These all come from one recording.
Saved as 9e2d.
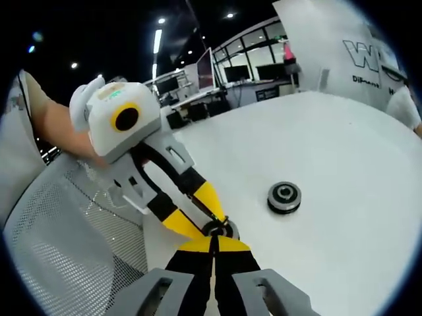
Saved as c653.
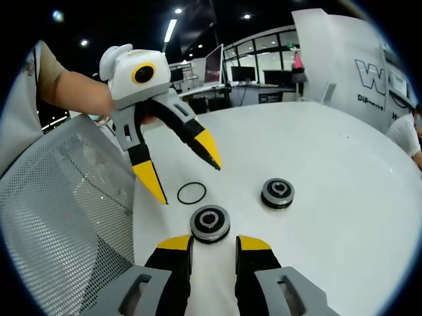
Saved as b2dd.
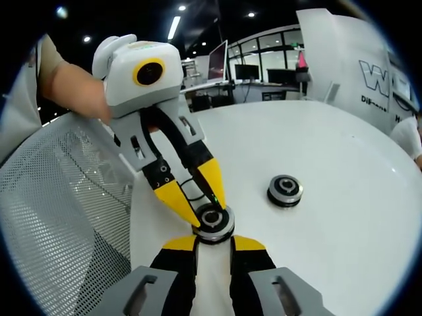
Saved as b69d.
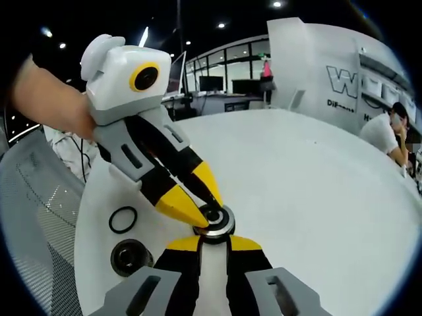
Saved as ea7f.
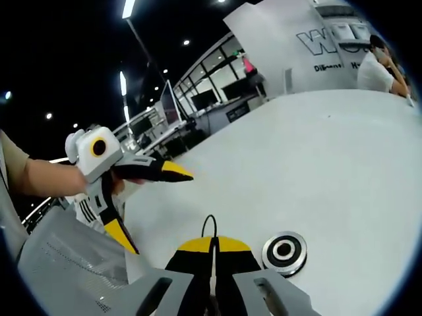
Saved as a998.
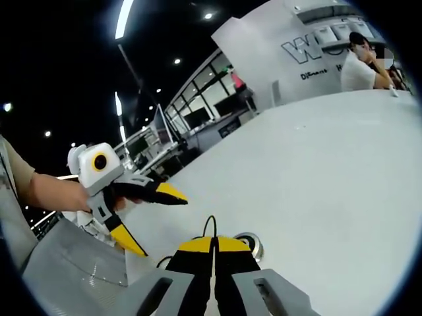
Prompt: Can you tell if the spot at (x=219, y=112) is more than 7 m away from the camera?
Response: No

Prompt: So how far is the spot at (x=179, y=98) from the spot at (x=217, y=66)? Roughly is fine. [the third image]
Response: approx 0.70 m

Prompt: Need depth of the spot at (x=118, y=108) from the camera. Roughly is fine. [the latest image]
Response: Roughly 2.64 m from the viewpoint.

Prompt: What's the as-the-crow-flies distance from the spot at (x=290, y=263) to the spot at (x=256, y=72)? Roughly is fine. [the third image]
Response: Looks like 2.94 m.

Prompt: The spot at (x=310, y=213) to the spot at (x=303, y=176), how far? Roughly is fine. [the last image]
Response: approx 0.08 m

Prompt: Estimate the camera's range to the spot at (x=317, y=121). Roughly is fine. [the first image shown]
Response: Depth: 0.32 m.

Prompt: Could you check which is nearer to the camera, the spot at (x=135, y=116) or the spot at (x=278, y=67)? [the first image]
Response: The spot at (x=135, y=116) is closest.

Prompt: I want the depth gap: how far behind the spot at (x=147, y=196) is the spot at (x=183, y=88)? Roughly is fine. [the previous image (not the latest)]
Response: Approximately 4.05 m.

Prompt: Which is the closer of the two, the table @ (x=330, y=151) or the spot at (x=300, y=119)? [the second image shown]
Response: The table @ (x=330, y=151) sits closer.

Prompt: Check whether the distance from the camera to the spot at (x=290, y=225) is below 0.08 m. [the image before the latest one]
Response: No

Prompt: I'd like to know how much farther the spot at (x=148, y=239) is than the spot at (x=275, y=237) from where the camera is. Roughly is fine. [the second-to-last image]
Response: It's 0.10 m farther away.

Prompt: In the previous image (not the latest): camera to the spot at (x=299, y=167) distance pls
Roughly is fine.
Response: Roughly 0.20 m.

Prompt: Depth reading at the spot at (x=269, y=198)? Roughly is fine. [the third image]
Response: Around 0.15 m.

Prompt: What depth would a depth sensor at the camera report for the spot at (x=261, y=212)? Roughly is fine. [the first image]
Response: Estimated at 0.16 m.

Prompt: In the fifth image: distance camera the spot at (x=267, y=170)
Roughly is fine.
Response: The depth is 0.24 m.

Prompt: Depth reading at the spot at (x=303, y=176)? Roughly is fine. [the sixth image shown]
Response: Estimated at 0.20 m.

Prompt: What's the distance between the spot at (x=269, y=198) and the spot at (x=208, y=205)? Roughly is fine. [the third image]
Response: Somewhere around 0.07 m.

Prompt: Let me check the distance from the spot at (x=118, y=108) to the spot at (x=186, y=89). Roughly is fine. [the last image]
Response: About 2.31 m.

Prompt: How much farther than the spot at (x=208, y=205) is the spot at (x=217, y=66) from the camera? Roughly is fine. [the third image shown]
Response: Roughly 0.50 m farther from the camera.

